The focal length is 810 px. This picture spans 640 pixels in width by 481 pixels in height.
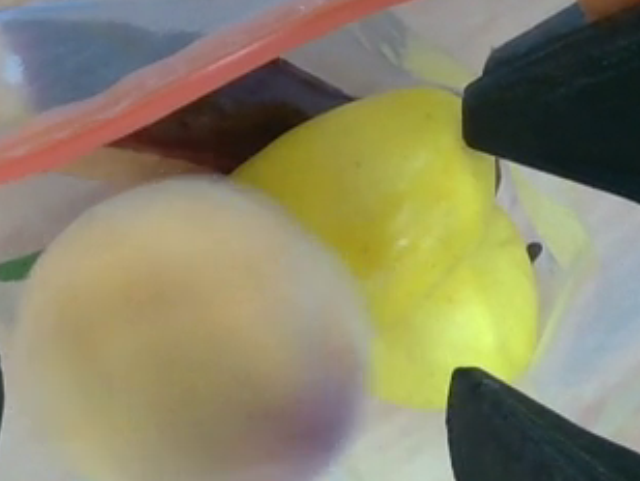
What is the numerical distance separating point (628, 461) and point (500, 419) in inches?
0.97

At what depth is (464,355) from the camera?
8.21 inches

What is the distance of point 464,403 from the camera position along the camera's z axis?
0.143 metres

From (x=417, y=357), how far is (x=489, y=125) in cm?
9.0

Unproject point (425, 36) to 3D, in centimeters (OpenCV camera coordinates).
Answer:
(4.7, -9.3, 38.4)

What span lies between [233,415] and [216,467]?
0.039 feet

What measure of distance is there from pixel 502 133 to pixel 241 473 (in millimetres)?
84

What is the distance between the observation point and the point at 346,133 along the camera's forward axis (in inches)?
8.06

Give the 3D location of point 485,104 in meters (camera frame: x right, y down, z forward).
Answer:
(0.024, -0.020, 0.125)

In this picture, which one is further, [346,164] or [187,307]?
[346,164]

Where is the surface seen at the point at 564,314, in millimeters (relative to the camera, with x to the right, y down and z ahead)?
(115, 35, 397)

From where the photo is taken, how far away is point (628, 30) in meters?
0.106

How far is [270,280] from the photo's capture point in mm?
166

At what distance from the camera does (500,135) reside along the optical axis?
12.8 cm

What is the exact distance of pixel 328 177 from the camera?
0.201m

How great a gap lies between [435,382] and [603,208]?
0.231 metres

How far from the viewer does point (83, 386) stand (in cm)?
15.9

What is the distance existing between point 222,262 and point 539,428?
0.073m

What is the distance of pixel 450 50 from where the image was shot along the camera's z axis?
38.8 cm
